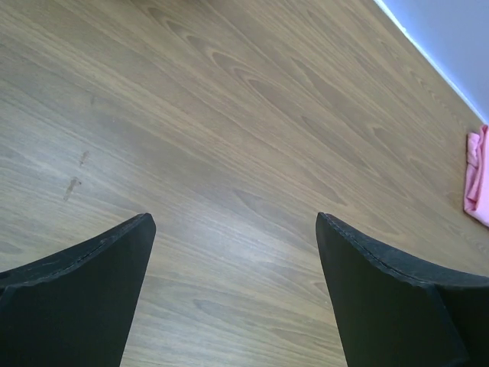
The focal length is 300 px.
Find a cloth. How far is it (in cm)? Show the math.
Position in the image: (476, 195)
Edges: (476, 133), (476, 218)
Span in pixels = 218 - 133 = 85 px
Actual span ~ 18.7 cm
Depth = focal length * actual span / span in pixels = 300 * 18.7 / 85 = 66.0 cm
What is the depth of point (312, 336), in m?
0.408
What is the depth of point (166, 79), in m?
0.341
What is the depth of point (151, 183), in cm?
32.2
